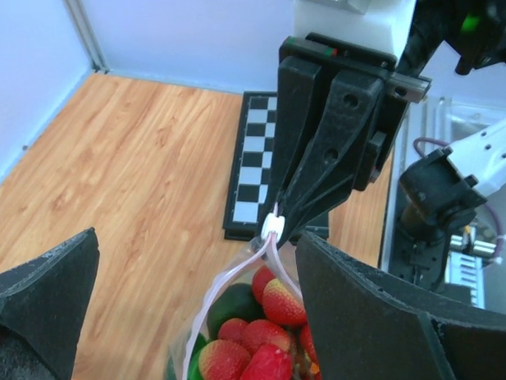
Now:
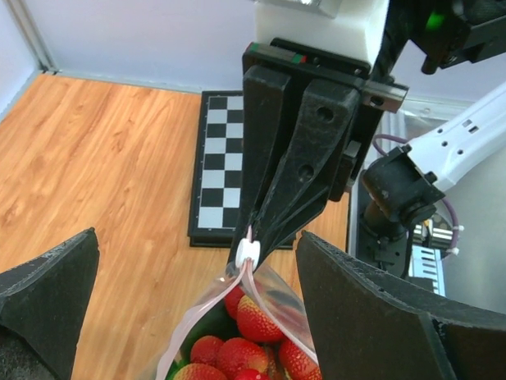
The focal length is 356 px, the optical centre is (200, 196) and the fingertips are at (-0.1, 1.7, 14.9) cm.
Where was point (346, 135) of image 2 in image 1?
[370, 122]
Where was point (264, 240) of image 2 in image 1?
[289, 217]
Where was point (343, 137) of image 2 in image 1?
[367, 124]
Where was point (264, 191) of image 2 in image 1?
[291, 172]
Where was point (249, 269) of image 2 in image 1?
[273, 241]
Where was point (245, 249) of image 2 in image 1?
[271, 223]
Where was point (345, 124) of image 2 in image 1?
[369, 110]
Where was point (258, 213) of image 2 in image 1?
[285, 192]
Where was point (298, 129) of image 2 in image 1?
[325, 114]
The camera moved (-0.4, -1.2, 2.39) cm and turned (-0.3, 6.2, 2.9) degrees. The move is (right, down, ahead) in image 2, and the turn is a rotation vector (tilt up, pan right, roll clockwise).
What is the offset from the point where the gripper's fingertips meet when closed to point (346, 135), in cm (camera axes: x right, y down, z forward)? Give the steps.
Match in image 1: (370, 122)
Lens distortion: small
Corrected for the turn = (370, 122) rotated by (0.3, -6.2, -2.9) degrees = (321, 116)
Disparity in x = 321 − 346 = -25 px
Pixels from centre = 321 − 200 = 121 px
Depth = (focal length × move right − pixels from centre × move ahead) / disparity = (356 × (-0.4) − 121 × 2.39) / (-25) = (-142.4 − 289.19) / (-25) = -431.59 / (-25) = 17.3 cm
Right of the camera = (x − centre x) × depth / focal length = (346 − 200) × 17.3 / 356 = 7.1 cm
Down from the camera = (y − centre y) × depth / focal length = (135 − 196) × 17.3 / 356 = -3.0 cm
From the fingertips = (right, down, depth) − fingertips = (7.1, -3.0, 17.3) − (-0.1, 1.7, 14.9) = (7.2, -4.7, 2.4) cm
Would closing now pinch that exact spot? no
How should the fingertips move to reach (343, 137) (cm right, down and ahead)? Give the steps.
Match in image 1: (367, 124)
Lens distortion: small
Corrected for the turn = (367, 124) rotated by (0.3, -6.2, -2.9) degrees = (319, 118)
Disparity in x = 319 − 343 = -24 px
Pixels from centre = 319 − 200 = 119 px
Depth = (focal length × move right − pixels from centre × move ahead) / disparity = (356 × (-0.4) − 119 × 2.39) / (-24) = (-142.4 − 284.41) / (-24) = -426.81 / (-24) = 17.8 cm
Right of the camera = (x − centre x) × depth / focal length = (343 − 200) × 17.8 / 356 = 7.2 cm
Down from the camera = (y − centre y) × depth / focal length = (137 − 196) × 17.8 / 356 = -3.0 cm
From the fingertips = (right, down, depth) − fingertips = (7.2, -3.0, 17.8) − (-0.1, 1.7, 14.9) = (7.3, -4.7, 2.9) cm
Would closing now pinch that exact spot? no
